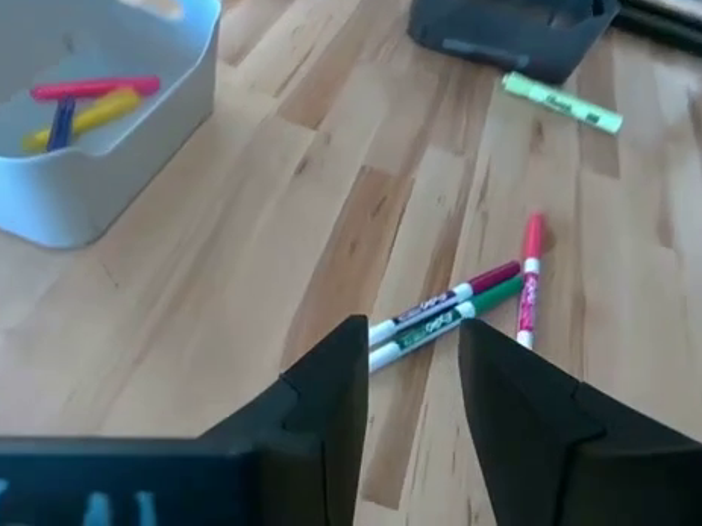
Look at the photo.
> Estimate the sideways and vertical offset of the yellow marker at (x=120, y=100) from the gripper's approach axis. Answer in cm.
left by 20.0 cm and up by 4.2 cm
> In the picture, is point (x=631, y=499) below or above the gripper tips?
below
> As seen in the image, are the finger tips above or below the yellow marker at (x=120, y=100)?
below
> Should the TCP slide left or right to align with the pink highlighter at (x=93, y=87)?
left
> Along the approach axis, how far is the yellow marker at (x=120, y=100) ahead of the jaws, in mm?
279 mm
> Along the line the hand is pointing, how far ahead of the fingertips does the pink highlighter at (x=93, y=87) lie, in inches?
11.2 in
